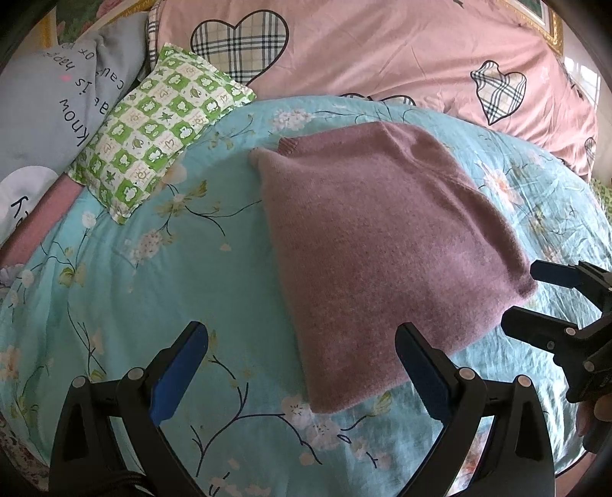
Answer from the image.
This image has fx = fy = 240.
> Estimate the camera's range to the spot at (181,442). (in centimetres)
Its depth is about 12.4 centimetres.
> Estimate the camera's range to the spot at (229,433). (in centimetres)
Approximately 13.4 centimetres.
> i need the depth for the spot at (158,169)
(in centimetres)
It's about 31.1 centimetres away.
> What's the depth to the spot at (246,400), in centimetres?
About 15.1 centimetres.
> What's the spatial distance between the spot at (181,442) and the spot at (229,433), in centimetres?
They're about 4.4 centimetres apart.
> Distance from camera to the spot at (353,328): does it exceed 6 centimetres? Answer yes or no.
yes
